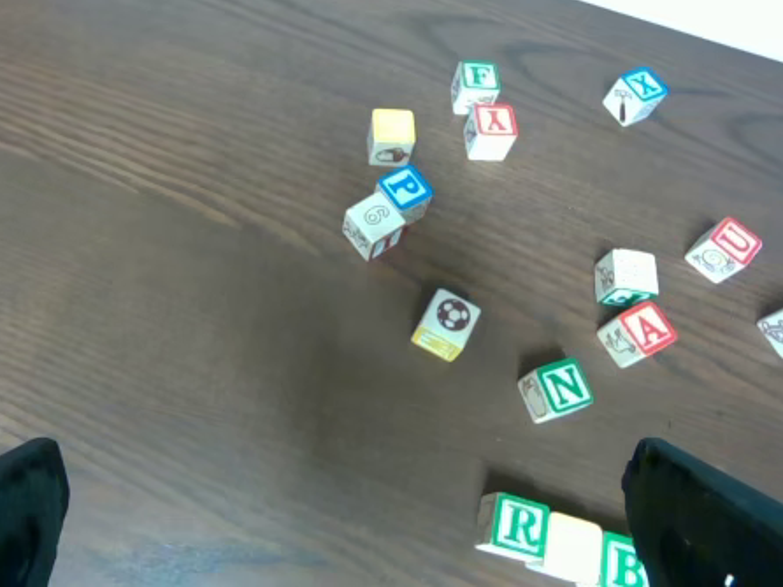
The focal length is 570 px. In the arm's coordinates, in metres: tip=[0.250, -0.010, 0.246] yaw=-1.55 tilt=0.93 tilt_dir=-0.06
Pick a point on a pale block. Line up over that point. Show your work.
Pale block: pixel (448, 322)
Spot straight below the gripper: (287, 532)
Error right in the image: about 0.091 m
Error up in the image: about 0.119 m
Image right, in the arm's axes = (cos(yaw), sin(yaw)) = (cos(-1.55), sin(-1.55)) = (0.021, -1.000)
Image up, in the arm's axes = (-sin(yaw), cos(yaw)) = (1.000, 0.021)
Move = error right * image right + error up * image up = 0.091 * (0.021, -1.000) + 0.119 * (1.000, 0.021) = (0.121, -0.089) m
Target = tip + move = (0.250, -0.010) + (0.121, -0.089) = (0.371, -0.099) m
Distance to move = sqrt(0.121^2 + (-0.089)^2) = 0.150 m
Lined up before the move (within 0.02 m)? 0.150 >= 0.02, so no
